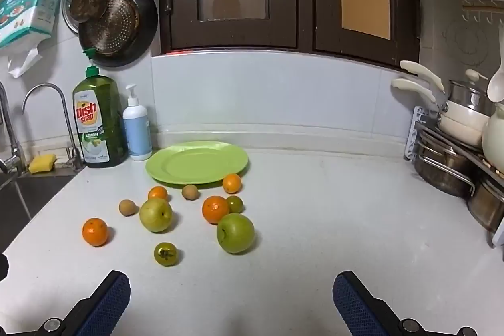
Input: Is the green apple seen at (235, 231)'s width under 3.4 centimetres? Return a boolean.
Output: false
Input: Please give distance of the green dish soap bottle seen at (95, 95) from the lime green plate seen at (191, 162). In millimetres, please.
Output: 274 millimetres
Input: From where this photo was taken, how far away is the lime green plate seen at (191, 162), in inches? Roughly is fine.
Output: 22 inches
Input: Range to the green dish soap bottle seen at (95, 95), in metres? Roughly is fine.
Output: 0.46 metres
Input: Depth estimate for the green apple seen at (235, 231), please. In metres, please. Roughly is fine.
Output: 0.30 metres
